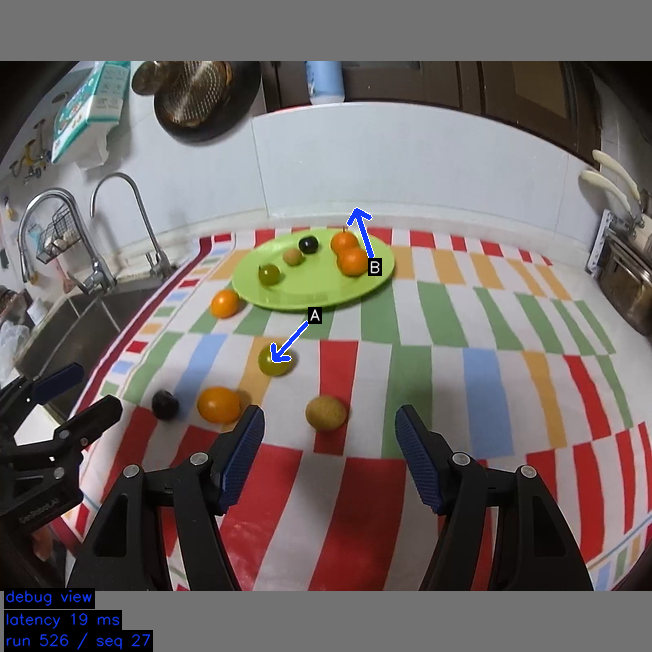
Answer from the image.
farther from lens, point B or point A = point B
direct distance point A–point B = 32.3 centimeters
